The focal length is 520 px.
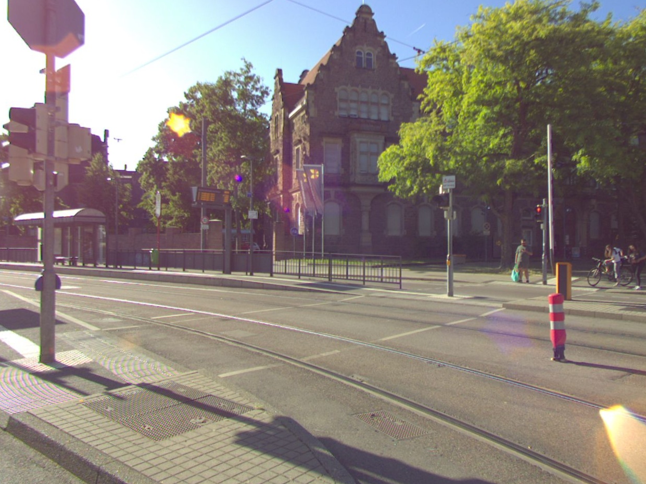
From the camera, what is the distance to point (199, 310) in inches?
443

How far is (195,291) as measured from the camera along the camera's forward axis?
15.7 metres

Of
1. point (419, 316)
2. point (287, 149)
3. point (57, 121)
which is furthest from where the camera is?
point (287, 149)

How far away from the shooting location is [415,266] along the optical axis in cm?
2832

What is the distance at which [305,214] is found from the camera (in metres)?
42.1

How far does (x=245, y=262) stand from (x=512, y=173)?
12878mm

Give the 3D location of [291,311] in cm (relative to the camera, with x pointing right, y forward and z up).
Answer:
(-66, 1100, -143)

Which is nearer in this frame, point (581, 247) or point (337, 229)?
point (337, 229)

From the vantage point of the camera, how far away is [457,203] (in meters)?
46.2

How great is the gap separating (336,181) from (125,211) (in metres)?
24.3

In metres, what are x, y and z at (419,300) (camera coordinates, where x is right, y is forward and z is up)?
(2.36, 12.66, -1.38)

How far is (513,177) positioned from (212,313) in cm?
1786

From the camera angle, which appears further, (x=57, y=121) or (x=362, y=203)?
(x=362, y=203)

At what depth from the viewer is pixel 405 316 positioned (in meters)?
10.4

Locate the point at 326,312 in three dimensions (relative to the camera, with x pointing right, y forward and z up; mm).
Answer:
(66, 10632, -1408)

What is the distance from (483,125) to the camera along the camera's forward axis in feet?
87.0

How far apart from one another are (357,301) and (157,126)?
53.6 meters

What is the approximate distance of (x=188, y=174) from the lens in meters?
60.7

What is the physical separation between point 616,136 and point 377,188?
21340 millimetres

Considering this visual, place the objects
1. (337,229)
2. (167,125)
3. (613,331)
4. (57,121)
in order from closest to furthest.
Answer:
(57,121), (613,331), (337,229), (167,125)

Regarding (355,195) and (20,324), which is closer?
(20,324)

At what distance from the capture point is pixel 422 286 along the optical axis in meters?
16.8

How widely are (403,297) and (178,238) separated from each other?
102 ft
